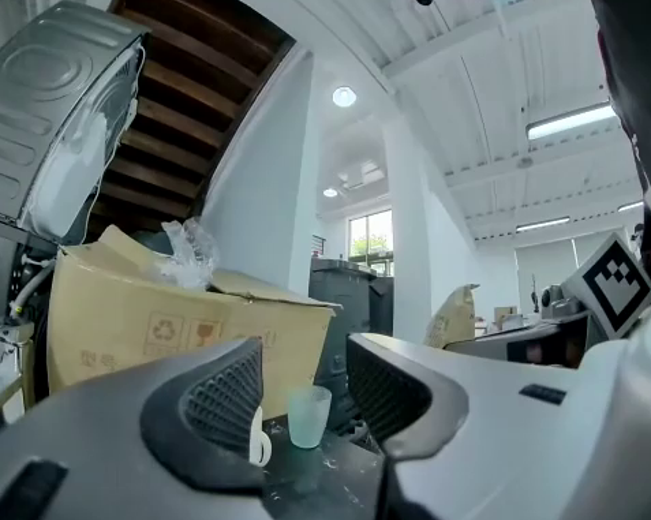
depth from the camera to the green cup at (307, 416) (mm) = 316
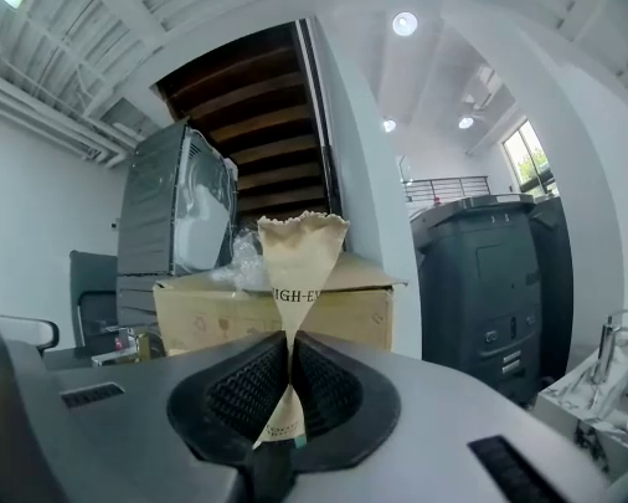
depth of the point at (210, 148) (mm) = 920
